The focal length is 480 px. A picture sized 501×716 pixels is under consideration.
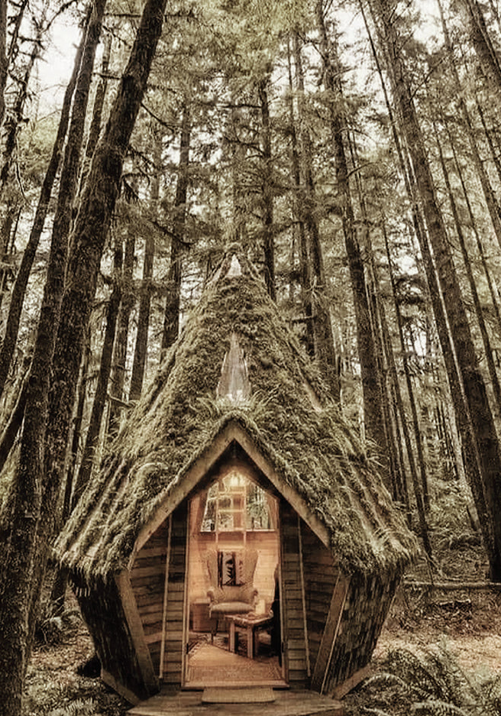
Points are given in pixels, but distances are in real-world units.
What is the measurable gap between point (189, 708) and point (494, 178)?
22.3 metres

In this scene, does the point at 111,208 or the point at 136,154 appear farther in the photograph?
the point at 136,154

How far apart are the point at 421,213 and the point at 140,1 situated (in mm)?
7142

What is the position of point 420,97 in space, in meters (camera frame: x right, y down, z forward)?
(4.12, -6.28, 12.50)

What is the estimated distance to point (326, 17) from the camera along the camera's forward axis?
44.4 feet

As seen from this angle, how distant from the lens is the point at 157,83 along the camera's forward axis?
1122 cm

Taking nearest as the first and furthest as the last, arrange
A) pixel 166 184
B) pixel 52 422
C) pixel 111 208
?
pixel 52 422 < pixel 111 208 < pixel 166 184

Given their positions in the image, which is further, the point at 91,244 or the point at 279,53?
the point at 279,53

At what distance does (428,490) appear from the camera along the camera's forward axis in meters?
18.5

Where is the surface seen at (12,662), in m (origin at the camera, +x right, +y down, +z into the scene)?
(-1.57, 2.00, 2.92)

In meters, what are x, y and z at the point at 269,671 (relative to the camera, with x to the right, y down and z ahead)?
(0.28, 4.52, 6.52)

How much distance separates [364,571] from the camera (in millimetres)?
5026

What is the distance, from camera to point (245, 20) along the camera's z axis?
7824 mm

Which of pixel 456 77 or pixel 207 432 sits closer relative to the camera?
pixel 207 432

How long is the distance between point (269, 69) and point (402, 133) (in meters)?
3.61

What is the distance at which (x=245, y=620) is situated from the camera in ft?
24.4

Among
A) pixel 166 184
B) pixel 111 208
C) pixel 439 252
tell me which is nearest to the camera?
pixel 111 208

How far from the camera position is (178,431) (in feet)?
19.4

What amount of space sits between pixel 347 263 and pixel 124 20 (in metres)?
6.75

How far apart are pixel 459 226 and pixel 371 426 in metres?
6.72

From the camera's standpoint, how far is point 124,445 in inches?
281

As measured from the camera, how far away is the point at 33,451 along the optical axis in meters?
3.38

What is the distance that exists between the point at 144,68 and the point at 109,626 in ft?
20.2
